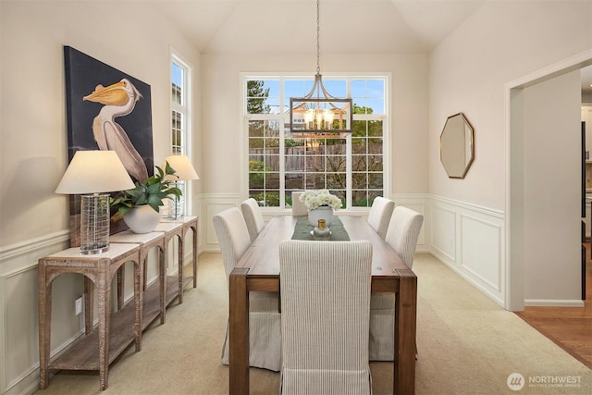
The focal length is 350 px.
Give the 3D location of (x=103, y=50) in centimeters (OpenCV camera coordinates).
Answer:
(-156, -119, 281)

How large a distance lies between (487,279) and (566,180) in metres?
1.22

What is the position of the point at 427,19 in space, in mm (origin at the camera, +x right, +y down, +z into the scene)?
(1722, -2321, 4539)

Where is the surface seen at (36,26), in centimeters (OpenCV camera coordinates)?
(-157, -104, 211)

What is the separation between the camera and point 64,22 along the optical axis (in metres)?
2.36

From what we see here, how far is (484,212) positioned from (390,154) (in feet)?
6.46

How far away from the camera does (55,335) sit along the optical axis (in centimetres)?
227

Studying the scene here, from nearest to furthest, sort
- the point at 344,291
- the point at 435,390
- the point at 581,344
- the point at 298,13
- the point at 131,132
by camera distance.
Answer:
the point at 344,291
the point at 435,390
the point at 581,344
the point at 131,132
the point at 298,13

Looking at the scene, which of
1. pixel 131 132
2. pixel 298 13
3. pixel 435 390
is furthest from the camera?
pixel 298 13

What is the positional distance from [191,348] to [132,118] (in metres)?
2.07

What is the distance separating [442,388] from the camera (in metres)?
2.09

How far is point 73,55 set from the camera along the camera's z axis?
7.82 ft

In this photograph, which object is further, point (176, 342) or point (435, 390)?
point (176, 342)

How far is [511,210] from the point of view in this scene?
10.6 ft

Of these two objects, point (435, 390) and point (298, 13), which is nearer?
point (435, 390)

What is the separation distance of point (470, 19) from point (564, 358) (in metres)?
3.52

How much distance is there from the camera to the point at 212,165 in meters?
5.39

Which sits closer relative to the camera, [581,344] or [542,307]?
[581,344]

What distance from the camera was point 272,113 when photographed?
551 cm

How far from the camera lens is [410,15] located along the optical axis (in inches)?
184

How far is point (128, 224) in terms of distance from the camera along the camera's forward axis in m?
2.81

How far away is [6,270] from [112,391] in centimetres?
91

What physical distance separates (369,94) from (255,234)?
3315mm
